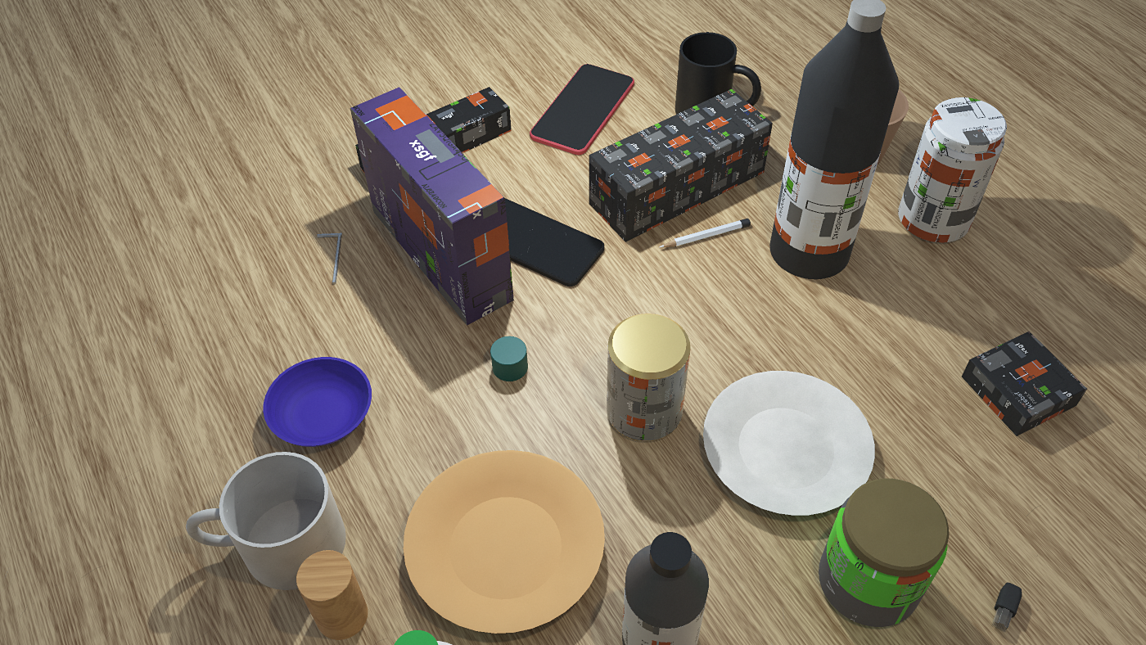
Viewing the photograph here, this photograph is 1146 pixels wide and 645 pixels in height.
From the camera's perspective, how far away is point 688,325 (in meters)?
1.090

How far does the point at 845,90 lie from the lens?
37.02 inches

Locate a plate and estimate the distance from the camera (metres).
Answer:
(503, 541), 0.934 metres

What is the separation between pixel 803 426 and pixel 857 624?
0.650 feet

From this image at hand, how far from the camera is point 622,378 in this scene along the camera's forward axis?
933 mm

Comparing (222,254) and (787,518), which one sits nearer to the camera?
(787,518)

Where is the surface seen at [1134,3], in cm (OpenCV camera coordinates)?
(76.7, -43.5, 143.0)

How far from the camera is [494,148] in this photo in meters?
1.263

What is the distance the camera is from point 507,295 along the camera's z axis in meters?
1.101

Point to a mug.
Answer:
[709,78]

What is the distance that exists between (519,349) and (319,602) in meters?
0.323

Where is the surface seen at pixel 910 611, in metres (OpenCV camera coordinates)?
(0.281, 0.241, 0.872)

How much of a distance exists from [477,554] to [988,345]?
21.96 inches

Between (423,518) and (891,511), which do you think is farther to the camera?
(423,518)

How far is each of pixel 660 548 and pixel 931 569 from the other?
22.8 cm

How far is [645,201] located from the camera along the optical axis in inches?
44.62

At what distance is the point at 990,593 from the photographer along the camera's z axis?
90.1 centimetres

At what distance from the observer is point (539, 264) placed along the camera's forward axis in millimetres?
1134

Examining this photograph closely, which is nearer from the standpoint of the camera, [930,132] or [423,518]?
[423,518]
